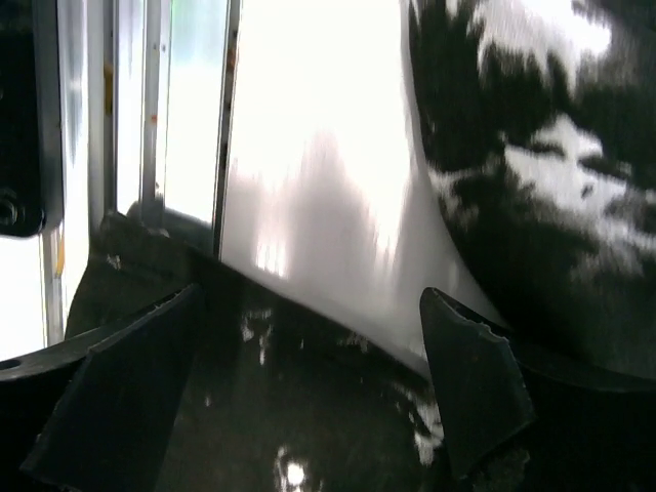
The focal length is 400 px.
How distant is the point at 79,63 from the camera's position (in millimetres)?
132

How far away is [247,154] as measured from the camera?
13.7 cm

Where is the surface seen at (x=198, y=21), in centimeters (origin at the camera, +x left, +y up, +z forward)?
(4.2, 7.4, 12.8)

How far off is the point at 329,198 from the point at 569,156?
0.252 feet

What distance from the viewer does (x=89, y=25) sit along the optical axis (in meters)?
0.129

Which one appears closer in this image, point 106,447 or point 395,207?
point 106,447

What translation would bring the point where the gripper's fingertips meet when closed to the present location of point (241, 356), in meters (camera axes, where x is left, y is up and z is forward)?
(0.027, -0.023, 0.005)

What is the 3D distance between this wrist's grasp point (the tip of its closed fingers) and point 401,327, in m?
0.036

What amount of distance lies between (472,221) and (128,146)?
121 mm

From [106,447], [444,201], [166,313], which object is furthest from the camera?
[444,201]

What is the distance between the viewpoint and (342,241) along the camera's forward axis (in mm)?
143

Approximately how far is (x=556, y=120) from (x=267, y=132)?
0.092 metres

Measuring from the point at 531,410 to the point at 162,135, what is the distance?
133 mm

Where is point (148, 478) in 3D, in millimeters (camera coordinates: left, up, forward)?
(48, -60, 106)

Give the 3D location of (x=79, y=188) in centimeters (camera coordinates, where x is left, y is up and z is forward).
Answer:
(8.9, 2.3, 14.1)

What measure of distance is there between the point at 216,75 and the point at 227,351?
0.099 meters

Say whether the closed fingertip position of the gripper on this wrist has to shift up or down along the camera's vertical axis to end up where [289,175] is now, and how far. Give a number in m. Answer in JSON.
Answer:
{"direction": "up", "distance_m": 0.043}

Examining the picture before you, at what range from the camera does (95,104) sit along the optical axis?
0.441 feet

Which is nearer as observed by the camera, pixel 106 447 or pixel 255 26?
pixel 106 447

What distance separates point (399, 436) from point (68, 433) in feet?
0.390

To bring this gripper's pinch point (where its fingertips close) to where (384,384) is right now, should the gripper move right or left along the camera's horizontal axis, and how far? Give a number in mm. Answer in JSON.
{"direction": "right", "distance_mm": 28}

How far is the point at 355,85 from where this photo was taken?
13.1cm

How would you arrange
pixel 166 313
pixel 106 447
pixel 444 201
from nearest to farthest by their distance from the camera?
pixel 106 447 < pixel 166 313 < pixel 444 201

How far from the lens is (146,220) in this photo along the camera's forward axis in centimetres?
14.4

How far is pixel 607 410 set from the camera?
54 millimetres

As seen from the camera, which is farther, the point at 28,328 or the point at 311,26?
the point at 28,328

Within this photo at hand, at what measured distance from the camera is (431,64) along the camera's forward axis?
12.6 centimetres
